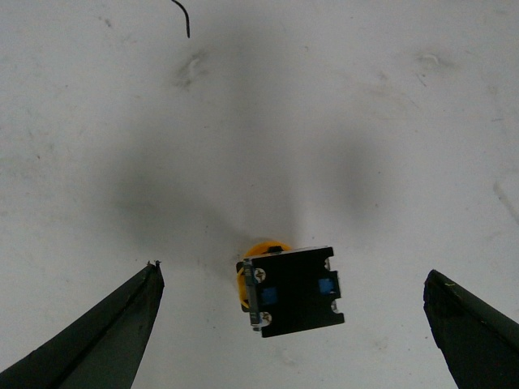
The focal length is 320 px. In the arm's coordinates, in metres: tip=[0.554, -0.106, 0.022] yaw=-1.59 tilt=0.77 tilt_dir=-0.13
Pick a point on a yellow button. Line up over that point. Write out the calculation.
Yellow button: at (291, 291)
Where the gripper would land: (276, 268)
Gap right in the picture ~ 0.006 m
Gap up in the picture ~ -0.008 m
Picture right, in the arm's axes = (cos(yaw), sin(yaw)) = (cos(-1.59), sin(-1.59)) = (-0.019, -1.000)
Picture up, in the arm's axes = (-sin(yaw), cos(yaw)) = (1.000, -0.019)
Move = gap right * picture right + gap up * picture up = 0.006 * (-0.019, -1.000) + (-0.008) * (1.000, -0.019) = (-0.008, -0.006) m
Target = tip + move = (0.554, -0.106) + (-0.008, -0.006) = (0.546, -0.112) m
Distance to move = sqrt((-0.008)**2 + (-0.006)**2) = 0.010 m
Lined up already (within 0.02 m)? 0.010 < 0.02, so yes
